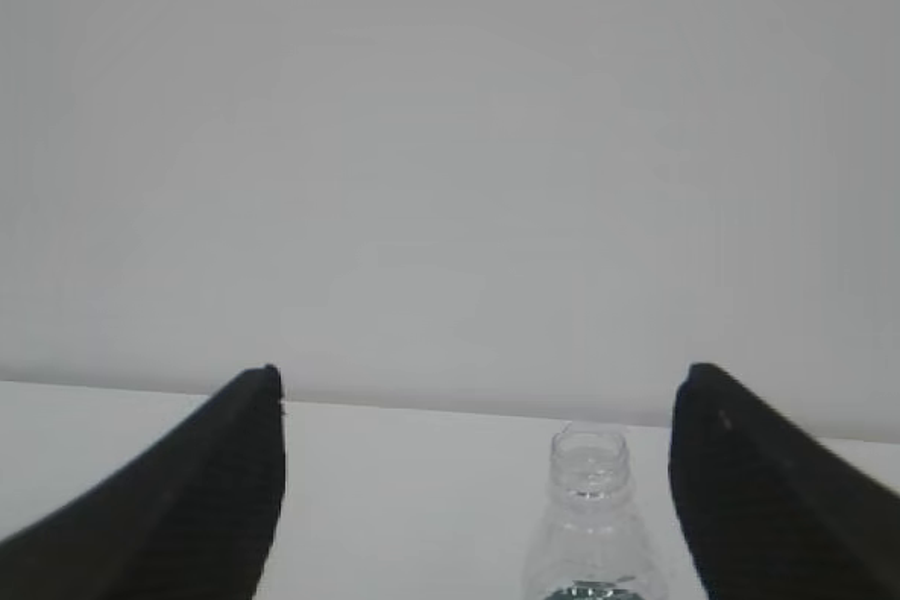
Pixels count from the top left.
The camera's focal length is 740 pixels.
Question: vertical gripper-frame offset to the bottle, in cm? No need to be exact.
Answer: 16 centimetres down

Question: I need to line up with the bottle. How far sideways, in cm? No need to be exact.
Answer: 5 centimetres to the right

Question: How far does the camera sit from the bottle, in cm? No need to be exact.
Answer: approx. 29 centimetres

